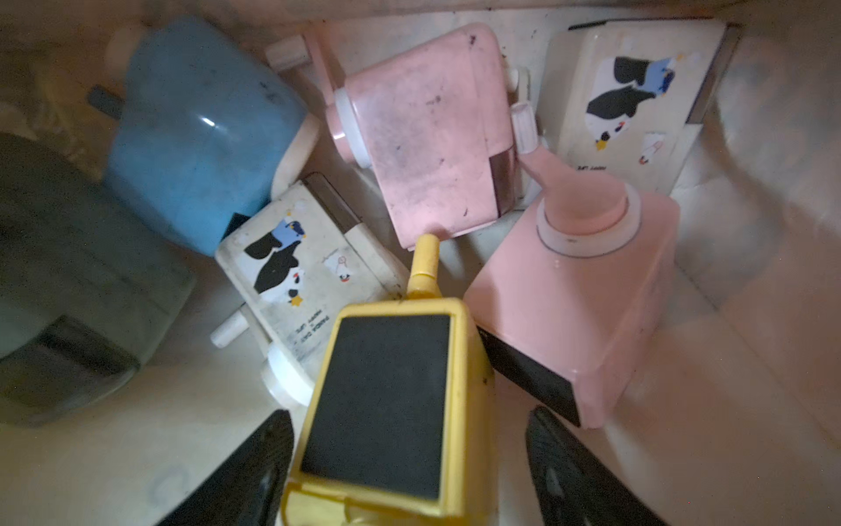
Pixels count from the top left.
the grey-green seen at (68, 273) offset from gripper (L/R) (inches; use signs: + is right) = -4.6
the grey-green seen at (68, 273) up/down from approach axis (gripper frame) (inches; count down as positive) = -1.5
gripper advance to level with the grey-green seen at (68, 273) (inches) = 0.9
